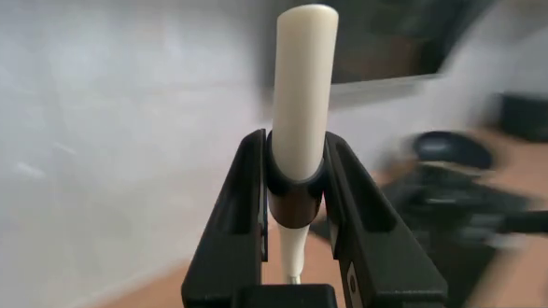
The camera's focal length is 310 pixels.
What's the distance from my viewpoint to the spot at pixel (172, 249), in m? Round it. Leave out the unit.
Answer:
0.68
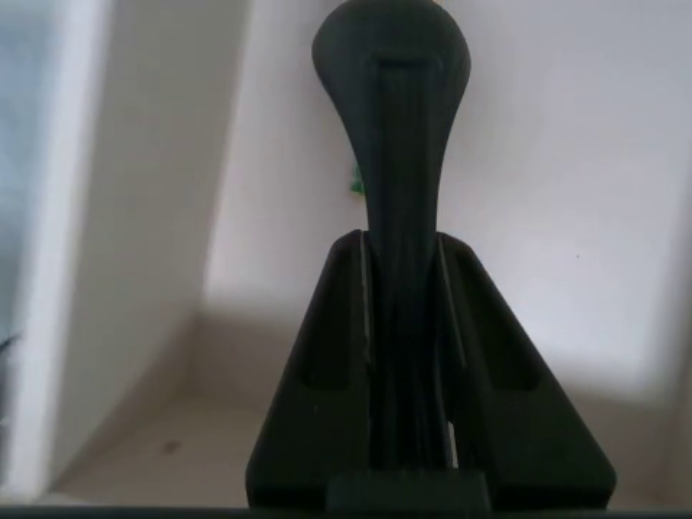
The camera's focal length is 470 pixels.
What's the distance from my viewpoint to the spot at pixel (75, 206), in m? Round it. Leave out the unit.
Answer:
0.20
